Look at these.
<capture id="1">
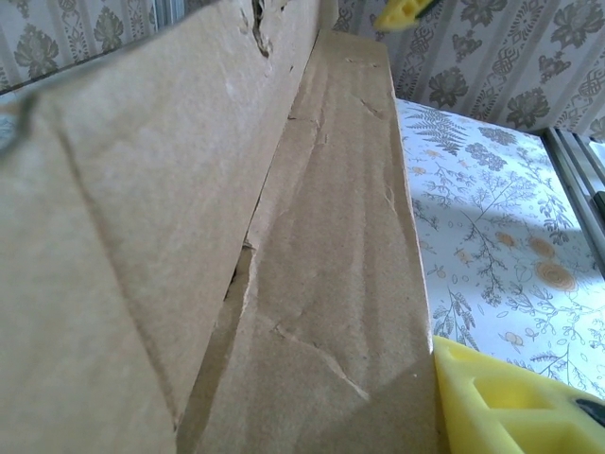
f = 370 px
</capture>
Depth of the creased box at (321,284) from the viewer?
0.083 m
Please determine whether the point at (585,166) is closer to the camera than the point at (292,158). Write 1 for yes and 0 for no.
0
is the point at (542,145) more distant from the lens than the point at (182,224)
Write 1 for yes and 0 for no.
1
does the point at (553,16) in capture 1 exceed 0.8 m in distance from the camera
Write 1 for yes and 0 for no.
0
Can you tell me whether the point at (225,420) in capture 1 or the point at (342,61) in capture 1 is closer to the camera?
the point at (225,420) in capture 1
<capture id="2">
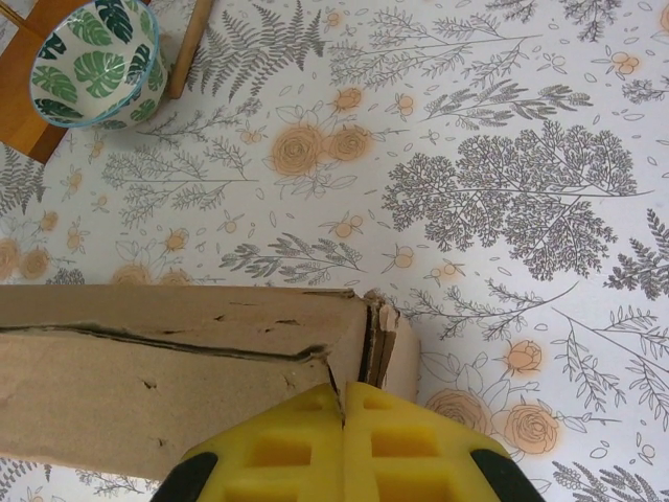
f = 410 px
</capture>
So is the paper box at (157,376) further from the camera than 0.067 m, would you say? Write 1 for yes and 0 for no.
1
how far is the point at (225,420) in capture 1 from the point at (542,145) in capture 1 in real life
0.664 m
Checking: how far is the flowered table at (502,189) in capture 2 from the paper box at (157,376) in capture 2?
0.235 m
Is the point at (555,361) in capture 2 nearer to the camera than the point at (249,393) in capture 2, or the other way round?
the point at (249,393) in capture 2
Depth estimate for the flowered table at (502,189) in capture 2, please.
0.268 m
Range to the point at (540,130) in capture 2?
0.271 m
